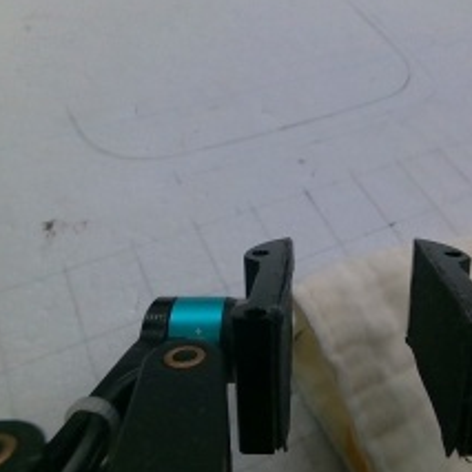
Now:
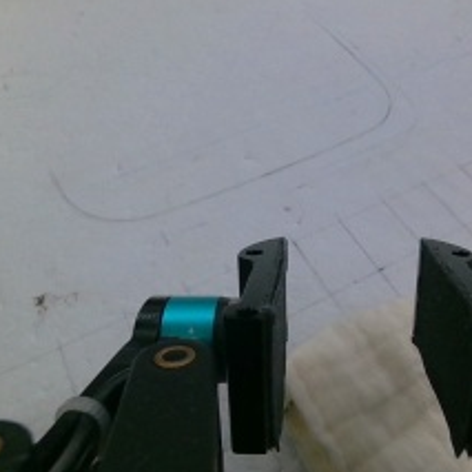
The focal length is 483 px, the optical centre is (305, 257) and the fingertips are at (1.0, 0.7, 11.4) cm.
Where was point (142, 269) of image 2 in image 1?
[153, 205]
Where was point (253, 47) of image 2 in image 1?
[277, 12]
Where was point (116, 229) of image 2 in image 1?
[129, 166]
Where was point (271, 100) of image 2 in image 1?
[291, 61]
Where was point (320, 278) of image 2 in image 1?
[331, 228]
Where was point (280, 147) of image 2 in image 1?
[297, 105]
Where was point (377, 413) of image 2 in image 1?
[383, 346]
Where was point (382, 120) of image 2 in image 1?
[400, 89]
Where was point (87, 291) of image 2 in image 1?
[96, 221]
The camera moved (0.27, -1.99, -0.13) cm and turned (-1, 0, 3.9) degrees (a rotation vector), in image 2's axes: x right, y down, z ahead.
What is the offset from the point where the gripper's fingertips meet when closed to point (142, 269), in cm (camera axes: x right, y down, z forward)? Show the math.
In image 1: (153, 205)
Lens distortion: small
With the camera's turn undone = (153, 205) rotated by (1, 0, -3.9) degrees = (149, 207)
Parallax in y = 207 − 269 = -62 px
Pixels from centre = 207 − 257 = -50 px
Depth = (focal length × move down − pixels from centre × move ahead) / parallax = (483 × (-1.99) − (-50) × (-0.13)) / (-62) = (-961.17 − 6.5) / (-62) = -967.67 / (-62) = 15.6 cm
Right of the camera = (x − centre x) × depth / focal length = (142 − 305) × 15.6 / 483 = -5.3 cm
Down from the camera = (y − centre y) × depth / focal length = (269 − 257) × 15.6 / 483 = 0.4 cm
Offset = (right, down, depth) − fingertips = (-5.3, 0.4, 15.6) − (1.0, 0.7, 11.4) = (-6.3, -0.3, 4.2) cm
Between the fingers? no
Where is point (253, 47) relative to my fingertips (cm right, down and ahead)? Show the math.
In image 1: (277, 12)
Lens distortion: small
With the camera's turn undone = (277, 12) rotated by (1, 0, -3.9) degrees = (260, 4)
Parallax in y = 4 − 47 = -43 px
Pixels from centre = 4 − 257 = -253 px
Depth = (focal length × move down − pixels from centre × move ahead) / parallax = (483 × (-1.99) − (-253) × (-0.13)) / (-43) = (-961.17 − 32.89) / (-43) = -994.06 / (-43) = 23.1 cm
Right of the camera = (x − centre x) × depth / focal length = (253 − 305) × 23.1 / 483 = -2.5 cm
Down from the camera = (y − centre y) × depth / focal length = (47 − 257) × 23.1 / 483 = -10.0 cm
Offset = (right, down, depth) − fingertips = (-2.5, -10.0, 23.1) − (1.0, 0.7, 11.4) = (-3.5, -10.7, 11.7) cm
Between the fingers? no
